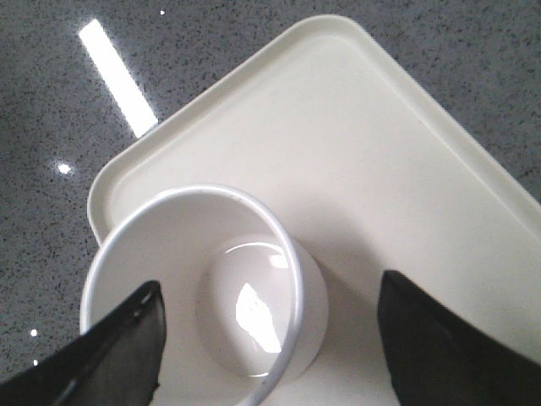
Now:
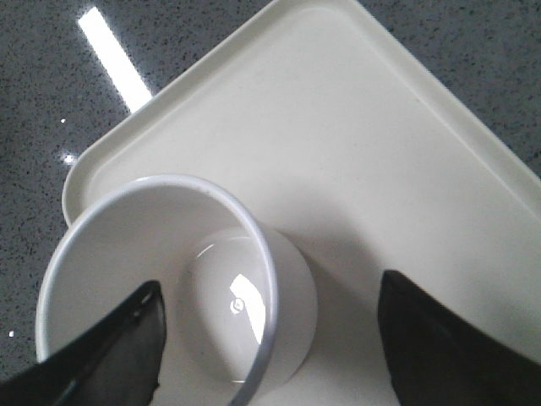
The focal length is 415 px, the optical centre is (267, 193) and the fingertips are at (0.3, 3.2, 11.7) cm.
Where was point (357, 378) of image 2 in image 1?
[365, 375]
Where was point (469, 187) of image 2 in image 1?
[467, 201]
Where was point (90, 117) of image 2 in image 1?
[112, 129]
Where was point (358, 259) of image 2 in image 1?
[366, 264]
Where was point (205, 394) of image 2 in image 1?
[223, 388]
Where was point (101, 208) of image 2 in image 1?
[141, 214]
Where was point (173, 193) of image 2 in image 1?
[205, 200]
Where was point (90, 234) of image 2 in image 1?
[127, 237]
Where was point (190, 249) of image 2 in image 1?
[210, 253]
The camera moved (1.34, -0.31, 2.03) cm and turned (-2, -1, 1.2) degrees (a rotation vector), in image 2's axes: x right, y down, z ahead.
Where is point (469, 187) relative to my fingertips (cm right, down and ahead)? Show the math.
In image 1: (467, 201)
Lens distortion: small
Corrected for the turn = (467, 201) rotated by (2, 1, -1.2) degrees = (476, 182)
Shift in x = 476 - 469 = 7 px, too small to triangulate
Depth by eye: about 20.4 cm
Right of the camera = (x - centre x) * depth / focal length = (469 - 267) * 20.4 / 415 = 9.9 cm
Down from the camera = (y - centre y) * depth / focal length = (187 - 193) * 20.4 / 415 = -0.3 cm
Offset = (right, down, depth) - fingertips = (9.9, -0.3, 20.4) - (0.3, 3.2, 11.7) = (9.6, -3.5, 8.7) cm
Between the fingers? no
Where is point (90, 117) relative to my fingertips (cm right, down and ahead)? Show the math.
In image 1: (112, 129)
Lens distortion: small
Corrected for the turn = (112, 129) rotated by (2, 1, -1.2) degrees = (118, 118)
Shift in x = 118 - 90 = 28 px
Pixels from centre = 118 - 267 = -149 px
Depth = (focal length * move right - pixels from centre * move ahead) / shift = (415 * 1.34 - (-149) * 2.03) / 28 = (556.1 - (-302.47)) / 28 = 858.57 / 28 = 30.7 cm
Right of the camera = (x - centre x) * depth / focal length = (90 - 267) * 30.7 / 415 = -13.1 cm
Down from the camera = (y - centre y) * depth / focal length = (117 - 193) * 30.7 / 415 = -5.6 cm
Offset = (right, down, depth) - fingertips = (-13.1, -5.6, 30.7) - (0.3, 3.2, 11.7) = (-13.4, -8.8, 19.0) cm
Between the fingers? no
